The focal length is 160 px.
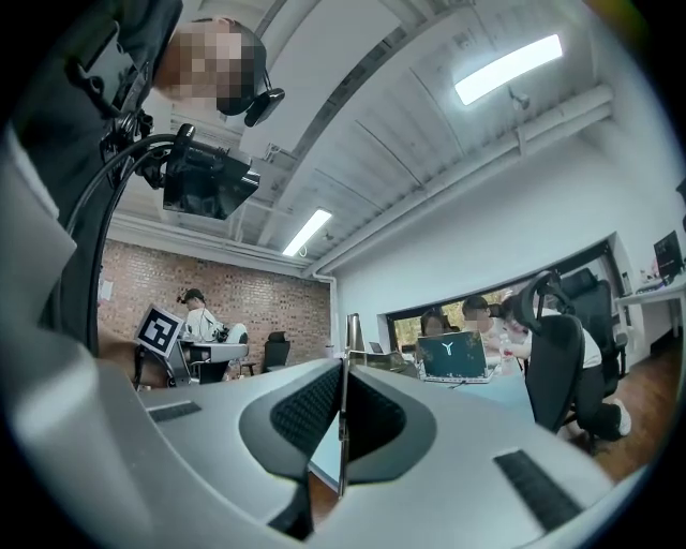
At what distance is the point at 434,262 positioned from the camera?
6.458 feet

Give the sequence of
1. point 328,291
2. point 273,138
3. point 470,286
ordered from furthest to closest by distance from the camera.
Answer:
1. point 328,291
2. point 470,286
3. point 273,138

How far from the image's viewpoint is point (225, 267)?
2460 mm

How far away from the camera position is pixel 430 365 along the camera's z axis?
2.491 ft

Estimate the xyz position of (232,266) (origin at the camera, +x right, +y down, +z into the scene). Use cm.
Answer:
(-196.2, -12.8, 253.9)

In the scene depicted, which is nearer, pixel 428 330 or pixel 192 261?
pixel 428 330

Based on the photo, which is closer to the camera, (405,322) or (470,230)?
(470,230)

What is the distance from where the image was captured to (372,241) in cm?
240.0

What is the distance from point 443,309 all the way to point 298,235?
2174 millimetres

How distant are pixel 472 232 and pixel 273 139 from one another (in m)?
2.295

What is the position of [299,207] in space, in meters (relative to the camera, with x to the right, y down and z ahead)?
(-0.634, -0.971, 2.231)

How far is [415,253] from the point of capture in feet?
7.193

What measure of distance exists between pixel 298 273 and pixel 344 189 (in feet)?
6.310

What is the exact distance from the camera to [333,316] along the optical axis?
3121 mm

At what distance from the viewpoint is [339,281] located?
339.0 cm

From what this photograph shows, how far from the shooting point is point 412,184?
2.000 m

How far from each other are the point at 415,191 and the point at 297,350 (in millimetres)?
3088
